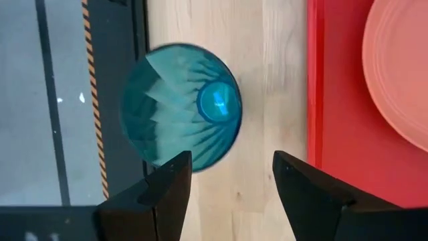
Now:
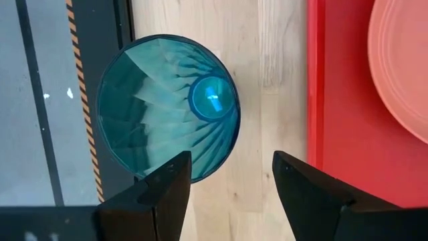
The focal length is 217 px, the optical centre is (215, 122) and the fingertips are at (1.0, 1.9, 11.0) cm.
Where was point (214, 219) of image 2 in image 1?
[217, 218]
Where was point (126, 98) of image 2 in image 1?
[143, 98]
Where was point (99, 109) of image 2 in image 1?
[122, 105]
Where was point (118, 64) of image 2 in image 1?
[139, 69]
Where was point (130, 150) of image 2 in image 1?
[145, 144]
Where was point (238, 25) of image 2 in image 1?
[244, 36]
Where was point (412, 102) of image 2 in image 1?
[405, 107]
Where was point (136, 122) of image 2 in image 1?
[151, 119]
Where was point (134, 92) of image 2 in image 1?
[151, 93]
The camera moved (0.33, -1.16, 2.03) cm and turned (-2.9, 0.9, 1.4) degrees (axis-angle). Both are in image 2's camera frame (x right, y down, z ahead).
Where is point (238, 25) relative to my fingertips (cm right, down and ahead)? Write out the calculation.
In image 1: (244, 36)
Lens distortion: small
Corrected for the turn = (244, 36) rotated by (2.9, -0.9, -1.4) degrees = (239, 23)
Parallax in y = 23 − 25 = -2 px, too small to triangulate
Depth ≈ 25.6 cm
Right of the camera ≈ 2.7 cm
Down from the camera ≈ -11.6 cm
From the fingertips = (right, down, depth) − fingertips = (2.7, -11.6, 25.6) − (1.0, 1.9, 11.0) = (1.7, -13.5, 14.6) cm
Between the fingers? no
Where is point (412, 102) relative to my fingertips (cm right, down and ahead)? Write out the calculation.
In image 1: (405, 107)
Lens distortion: small
Corrected for the turn = (405, 107) rotated by (2.9, -0.9, -1.4) degrees = (399, 92)
Parallax in x = 399 − 412 = -13 px
Pixels from centre = 399 − 215 = 184 px
Depth = (focal length × move right − pixels from centre × move ahead) / parallax = (217 × 0.33 − 184 × 2.03) / (-13) = (71.61 − 373.52) / (-13) = -301.91 / (-13) = 23.2 cm
Right of the camera ≈ 21.4 cm
Down from the camera ≈ -2.2 cm
From the fingertips = (right, down, depth) − fingertips = (21.4, -2.2, 23.2) − (1.0, 1.9, 11.0) = (20.4, -4.1, 12.2) cm
Between the fingers? no
